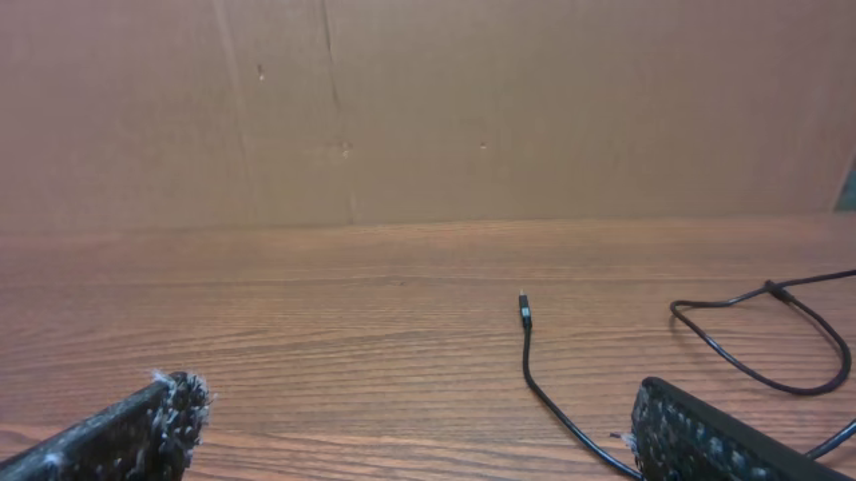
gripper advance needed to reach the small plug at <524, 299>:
297 millimetres
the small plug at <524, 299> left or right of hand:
right
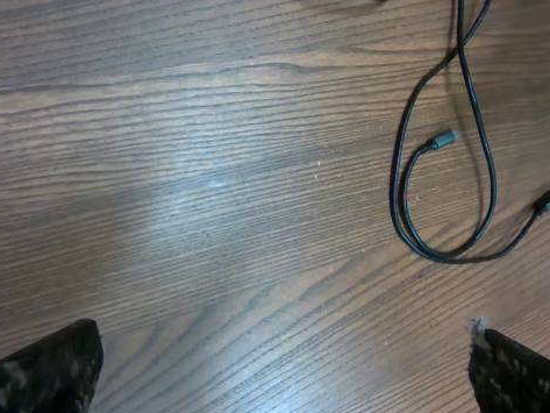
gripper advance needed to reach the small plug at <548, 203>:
272 millimetres
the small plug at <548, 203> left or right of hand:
right
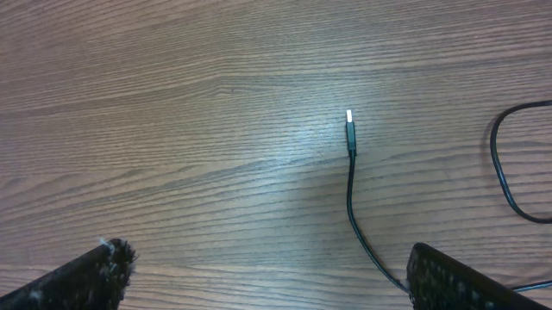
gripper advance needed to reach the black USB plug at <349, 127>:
209 millimetres
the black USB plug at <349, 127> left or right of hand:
right
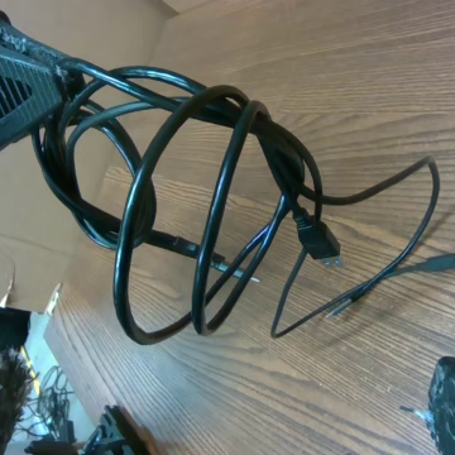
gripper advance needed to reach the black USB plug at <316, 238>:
99 millimetres
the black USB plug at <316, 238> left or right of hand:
right
